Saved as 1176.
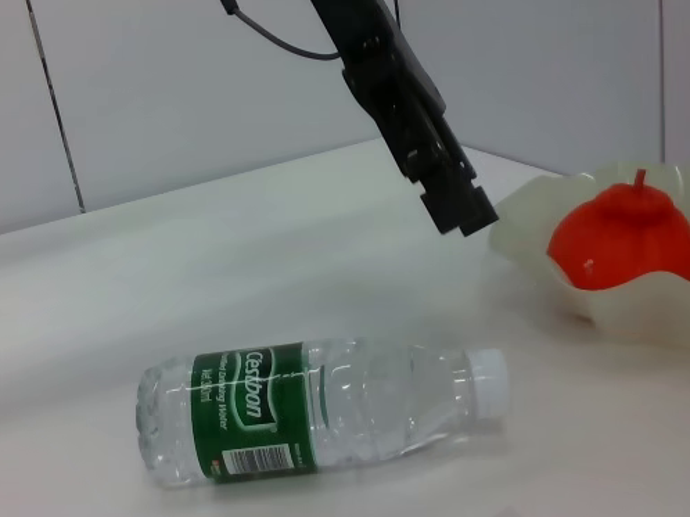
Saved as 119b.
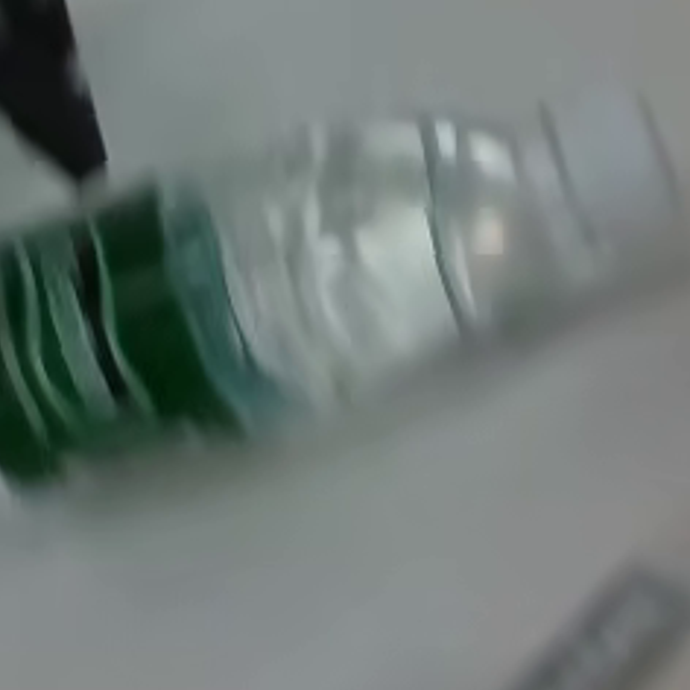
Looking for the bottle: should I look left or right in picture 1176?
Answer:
left
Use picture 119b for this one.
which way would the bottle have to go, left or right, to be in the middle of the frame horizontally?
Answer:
right
